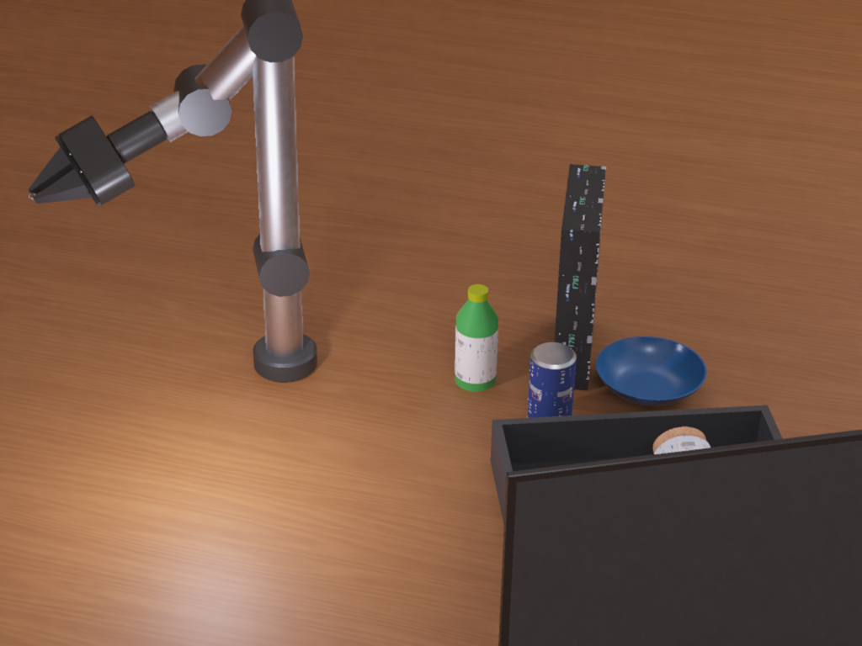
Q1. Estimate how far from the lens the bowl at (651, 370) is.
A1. 264 centimetres.

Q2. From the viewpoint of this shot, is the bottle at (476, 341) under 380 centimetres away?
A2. Yes.

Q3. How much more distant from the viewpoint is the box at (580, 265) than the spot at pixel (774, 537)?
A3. 64 centimetres.

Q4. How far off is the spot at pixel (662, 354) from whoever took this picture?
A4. 265 centimetres.

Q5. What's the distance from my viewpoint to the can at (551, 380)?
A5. 245 centimetres.

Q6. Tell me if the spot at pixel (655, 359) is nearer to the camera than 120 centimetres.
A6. No.

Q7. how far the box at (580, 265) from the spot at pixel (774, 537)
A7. 73 centimetres.

